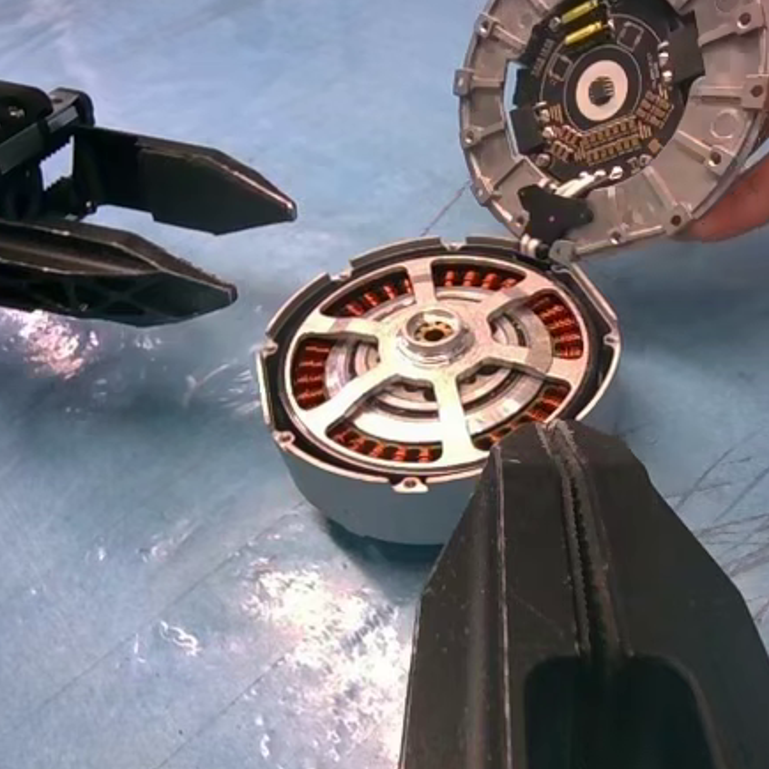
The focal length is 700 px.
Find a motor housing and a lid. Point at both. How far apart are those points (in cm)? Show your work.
Motor housing: at (373, 506), depth ≈ 15.9 cm
Lid: at (617, 83), depth ≈ 18.3 cm
Gap in the image plane ≈ 12.3 cm
Depth gap = 18.3 − 15.9 = 2.4 cm
Straight-line distance = √(gap in the image plane² + depth gap²) = √(12.3² + 2.4²) = 12.5 cm
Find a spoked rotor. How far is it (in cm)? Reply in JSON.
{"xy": [437, 363], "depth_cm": 17.6}
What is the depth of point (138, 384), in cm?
22.8
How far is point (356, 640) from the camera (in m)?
0.167
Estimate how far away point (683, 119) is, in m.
0.178
